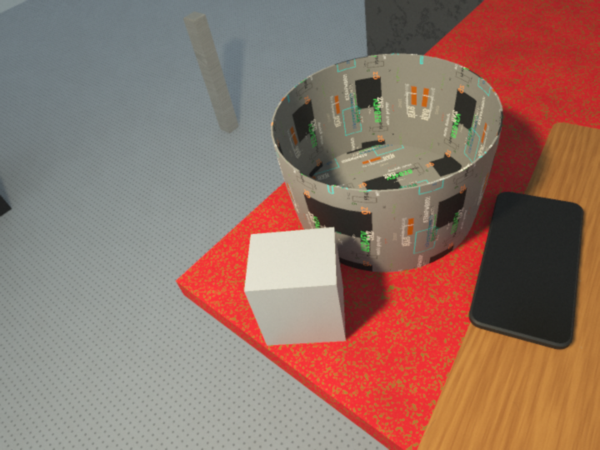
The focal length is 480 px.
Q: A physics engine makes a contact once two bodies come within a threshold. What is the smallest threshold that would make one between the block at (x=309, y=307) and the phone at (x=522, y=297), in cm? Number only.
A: 10.3
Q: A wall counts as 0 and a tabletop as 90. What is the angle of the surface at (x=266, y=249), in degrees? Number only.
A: 90
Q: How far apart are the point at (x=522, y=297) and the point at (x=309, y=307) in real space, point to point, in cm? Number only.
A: 18.0
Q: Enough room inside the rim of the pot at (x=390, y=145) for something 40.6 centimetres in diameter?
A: No.
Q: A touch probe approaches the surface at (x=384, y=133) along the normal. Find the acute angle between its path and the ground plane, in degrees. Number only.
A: 7
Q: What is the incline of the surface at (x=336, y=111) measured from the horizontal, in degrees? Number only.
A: 86
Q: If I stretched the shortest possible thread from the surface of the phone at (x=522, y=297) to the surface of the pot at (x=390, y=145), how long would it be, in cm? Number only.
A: 1.4
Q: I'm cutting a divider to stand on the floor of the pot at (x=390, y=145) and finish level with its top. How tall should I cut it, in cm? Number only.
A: 10.8
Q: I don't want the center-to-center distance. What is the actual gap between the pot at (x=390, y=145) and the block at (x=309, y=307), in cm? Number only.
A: 1.5
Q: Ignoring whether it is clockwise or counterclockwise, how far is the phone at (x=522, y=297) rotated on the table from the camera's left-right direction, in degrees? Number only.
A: 66
